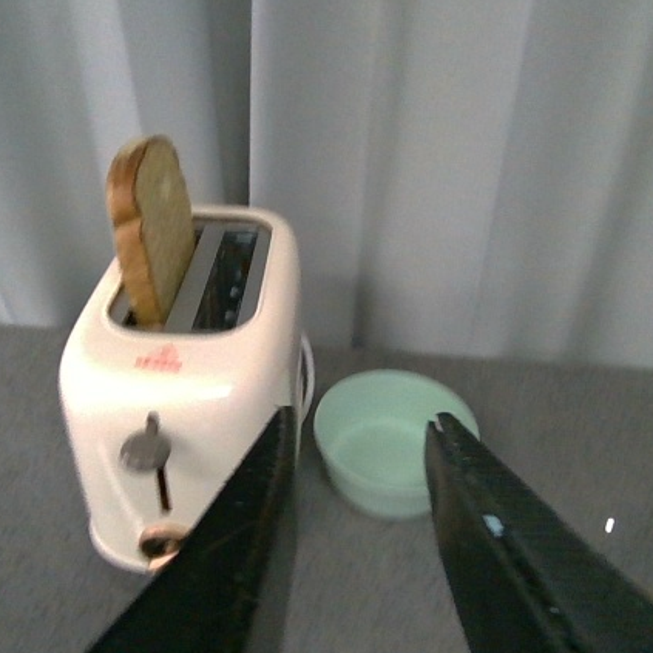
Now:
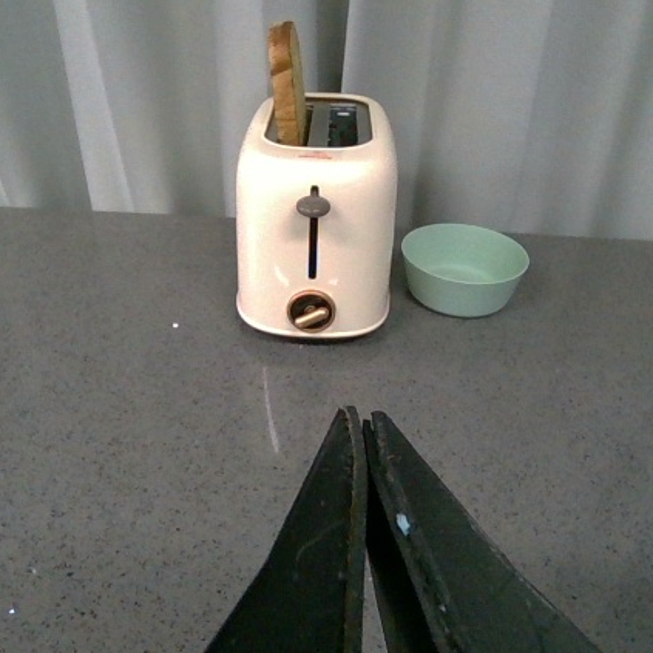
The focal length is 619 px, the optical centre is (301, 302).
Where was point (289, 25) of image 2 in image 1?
[142, 151]
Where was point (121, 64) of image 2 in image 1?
out of view
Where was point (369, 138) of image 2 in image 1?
[252, 309]
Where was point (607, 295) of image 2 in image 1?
[582, 469]
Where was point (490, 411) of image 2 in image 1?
out of view
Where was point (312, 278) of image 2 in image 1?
[166, 515]
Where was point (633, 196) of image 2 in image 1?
[619, 317]
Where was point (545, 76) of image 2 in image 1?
[508, 183]
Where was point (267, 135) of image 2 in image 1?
[112, 310]
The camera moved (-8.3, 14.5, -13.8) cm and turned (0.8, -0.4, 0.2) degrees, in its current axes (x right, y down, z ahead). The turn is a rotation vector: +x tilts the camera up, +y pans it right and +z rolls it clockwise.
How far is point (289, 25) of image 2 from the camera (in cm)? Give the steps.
Same point in image 1: (142, 151)
Lens distortion: small
With the camera's turn undone = (142, 151) rotated by (-0.8, 0.4, -0.2) degrees = (147, 161)
Disparity in x = 147 - 289 = -142 px
Pixels from centre = 147 - 301 = -154 px
Depth = (focal length × move right - pixels from centre × move ahead) / disparity = (619 × (-8.3) - (-154) × (-13.8)) / (-142) = (-5137.7 - 2125.2) / (-142) = -7262.9 / (-142) = 51.1 cm
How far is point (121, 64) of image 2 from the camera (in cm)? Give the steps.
Same point in image 1: out of view, so can't triangulate
Depth ≈ 65.9 cm
